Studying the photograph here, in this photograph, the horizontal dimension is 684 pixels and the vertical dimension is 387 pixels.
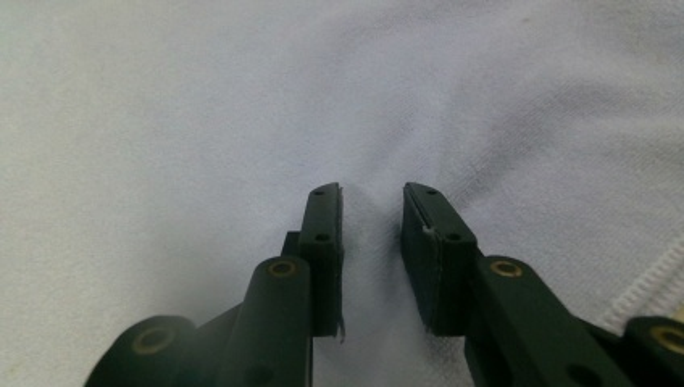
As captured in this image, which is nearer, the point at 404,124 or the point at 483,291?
the point at 483,291

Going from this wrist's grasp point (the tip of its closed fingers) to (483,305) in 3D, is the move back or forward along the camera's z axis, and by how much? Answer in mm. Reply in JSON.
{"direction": "back", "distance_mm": 45}

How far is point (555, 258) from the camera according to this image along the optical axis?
0.10m

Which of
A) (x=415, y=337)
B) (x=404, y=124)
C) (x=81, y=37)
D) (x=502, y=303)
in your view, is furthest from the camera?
(x=81, y=37)

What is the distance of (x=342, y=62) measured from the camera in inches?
6.75

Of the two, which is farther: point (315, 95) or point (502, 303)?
point (315, 95)

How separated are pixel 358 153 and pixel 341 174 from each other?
1.2 cm

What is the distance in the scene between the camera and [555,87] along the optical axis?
139 mm

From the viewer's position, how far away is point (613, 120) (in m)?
0.13

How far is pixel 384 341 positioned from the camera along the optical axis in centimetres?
10.0

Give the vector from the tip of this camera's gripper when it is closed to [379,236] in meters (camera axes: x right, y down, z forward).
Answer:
(0.004, 0.008, 0.006)

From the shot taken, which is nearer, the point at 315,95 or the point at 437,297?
the point at 437,297

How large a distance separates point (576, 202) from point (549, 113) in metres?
0.04

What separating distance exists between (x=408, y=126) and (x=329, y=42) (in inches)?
2.63

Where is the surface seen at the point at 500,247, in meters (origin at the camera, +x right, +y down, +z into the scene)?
(0.050, 0.017, 0.110)

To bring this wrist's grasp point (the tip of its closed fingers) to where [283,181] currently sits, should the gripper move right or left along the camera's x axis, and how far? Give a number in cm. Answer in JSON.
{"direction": "left", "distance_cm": 3.3}

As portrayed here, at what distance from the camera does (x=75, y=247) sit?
14.3 cm

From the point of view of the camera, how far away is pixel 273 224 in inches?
5.29

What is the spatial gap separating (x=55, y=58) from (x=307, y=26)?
0.489 feet

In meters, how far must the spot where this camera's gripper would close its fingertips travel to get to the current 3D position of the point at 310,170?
0.04

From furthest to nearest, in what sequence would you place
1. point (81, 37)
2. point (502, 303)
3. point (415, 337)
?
point (81, 37) > point (415, 337) > point (502, 303)

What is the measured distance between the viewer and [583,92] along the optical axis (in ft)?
0.45

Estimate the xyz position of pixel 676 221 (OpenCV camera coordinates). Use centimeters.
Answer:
(10.1, 0.9, 10.5)

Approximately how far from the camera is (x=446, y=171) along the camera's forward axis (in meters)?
0.13

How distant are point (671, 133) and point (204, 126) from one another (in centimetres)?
18.8

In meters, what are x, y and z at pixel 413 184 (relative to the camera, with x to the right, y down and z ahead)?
(0.022, -0.003, 0.105)

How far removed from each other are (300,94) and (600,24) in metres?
0.14
